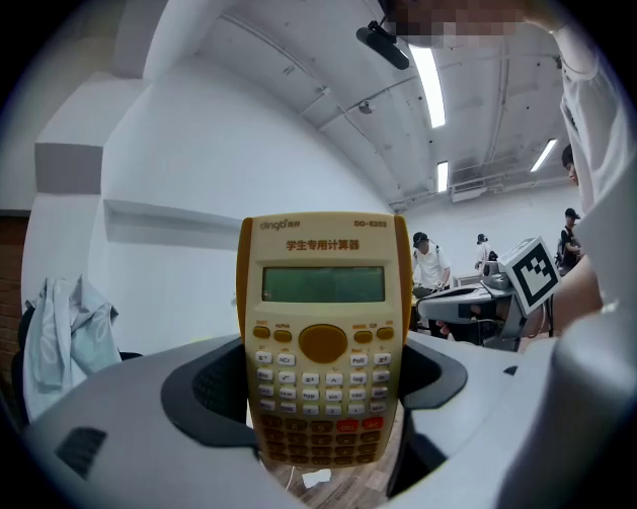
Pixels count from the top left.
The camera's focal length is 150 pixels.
Work out how much farther pixel [224, 218] lies from the camera than the yellow calculator @ [324, 340] does. I need it in cm. Leave out the unit.
71.3

Work out how much farther pixel [434, 305] lies from the camera than pixel [369, 341] does. I need it in cm. Leave out the unit.
11.6

Work out how much farther pixel [449, 230] lies from the camera than pixel [376, 136] does. I need it in cm. Leave out the unit.
152.4

Work out how much farther pixel [318, 113] lies from the camera than pixel [302, 197] does. I need it in cm. Leave out the unit.
22.7

